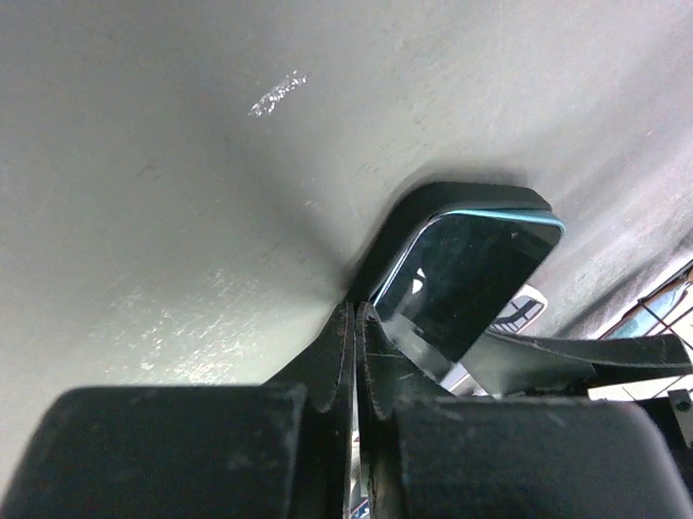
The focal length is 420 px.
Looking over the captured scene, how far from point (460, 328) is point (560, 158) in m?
0.081

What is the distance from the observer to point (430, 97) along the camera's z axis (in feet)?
0.351

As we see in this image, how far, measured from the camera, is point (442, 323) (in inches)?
7.07

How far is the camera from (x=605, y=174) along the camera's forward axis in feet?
0.664

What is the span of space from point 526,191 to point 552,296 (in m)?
0.190

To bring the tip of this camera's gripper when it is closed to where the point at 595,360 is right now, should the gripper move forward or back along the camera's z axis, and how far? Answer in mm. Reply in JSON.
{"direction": "forward", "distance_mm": 61}

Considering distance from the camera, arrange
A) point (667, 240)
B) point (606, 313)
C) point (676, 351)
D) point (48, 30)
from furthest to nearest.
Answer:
point (606, 313), point (667, 240), point (676, 351), point (48, 30)

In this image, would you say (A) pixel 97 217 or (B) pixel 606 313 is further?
(B) pixel 606 313

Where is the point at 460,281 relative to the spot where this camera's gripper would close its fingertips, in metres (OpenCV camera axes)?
(0.040, -0.011, 0.010)

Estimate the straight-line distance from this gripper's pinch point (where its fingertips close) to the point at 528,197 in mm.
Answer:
77

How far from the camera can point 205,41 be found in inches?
2.80

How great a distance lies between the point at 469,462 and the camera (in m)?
0.031

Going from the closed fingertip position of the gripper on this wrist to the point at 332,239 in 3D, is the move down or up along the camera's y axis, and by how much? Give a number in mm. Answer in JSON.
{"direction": "up", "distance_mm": 25}

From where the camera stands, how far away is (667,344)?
0.212m

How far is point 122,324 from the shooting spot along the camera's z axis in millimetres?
109

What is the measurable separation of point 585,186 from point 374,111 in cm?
14.6

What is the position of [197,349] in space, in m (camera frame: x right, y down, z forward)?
(-0.049, 0.028, 0.132)

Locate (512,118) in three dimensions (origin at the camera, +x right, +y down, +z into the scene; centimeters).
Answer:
(5.0, -4.4, 13.1)

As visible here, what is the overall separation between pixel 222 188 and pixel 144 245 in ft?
0.072

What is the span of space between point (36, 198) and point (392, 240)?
93 millimetres

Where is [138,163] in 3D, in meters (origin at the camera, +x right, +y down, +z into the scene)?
(-0.041, -0.018, 0.080)

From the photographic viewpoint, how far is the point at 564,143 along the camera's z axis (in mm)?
160

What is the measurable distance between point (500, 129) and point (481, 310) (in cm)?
7.8

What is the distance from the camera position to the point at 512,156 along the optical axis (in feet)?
0.482

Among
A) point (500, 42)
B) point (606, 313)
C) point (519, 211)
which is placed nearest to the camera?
point (500, 42)

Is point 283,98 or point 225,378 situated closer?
point 283,98

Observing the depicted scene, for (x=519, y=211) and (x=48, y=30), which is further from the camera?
(x=519, y=211)
